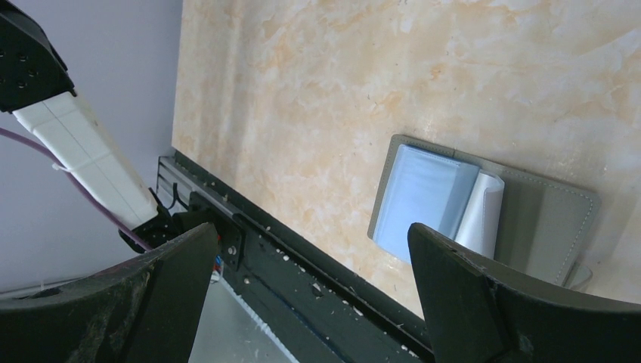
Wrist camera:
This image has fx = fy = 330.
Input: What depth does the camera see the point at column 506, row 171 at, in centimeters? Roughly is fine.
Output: 23
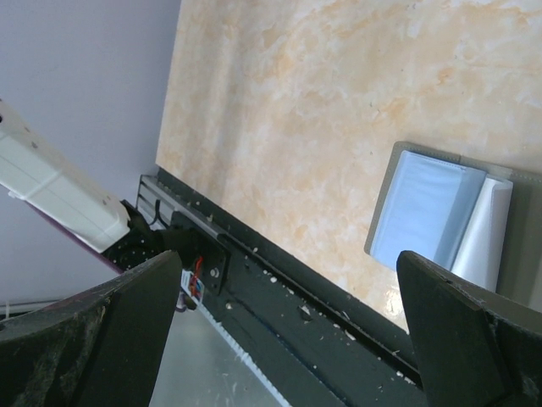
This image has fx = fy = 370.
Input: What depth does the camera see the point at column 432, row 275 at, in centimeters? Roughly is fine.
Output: 11
